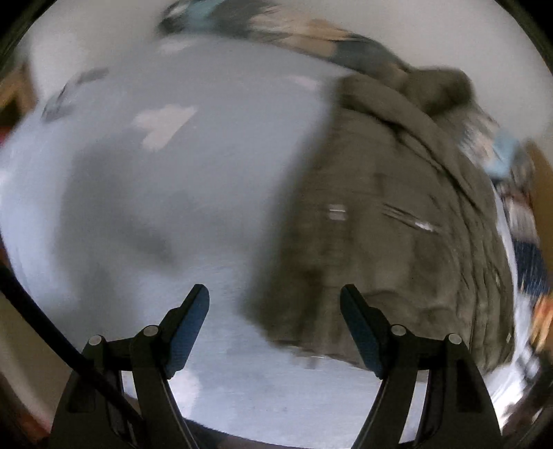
Is the surface at (132, 95) further back in the scene than the surface at (232, 69)? No.
Let me know the depth of the surface at (110, 120). Give it in inches. 8.0
Checking: how far is the surface at (312, 98) from my camera right now (inches)? 12.9
Let me check the distance from the surface at (184, 67) to the surface at (295, 357). Give it in inches. 19.3
Which one is more in the foreground, the surface at (233, 166) or the surface at (295, 357)? surface at (295, 357)
For this image, determine the depth of the surface at (184, 67). Give it in inches. 11.7
Distance of the surface at (232, 69) relative to the surface at (312, 98) (inches)? 6.7
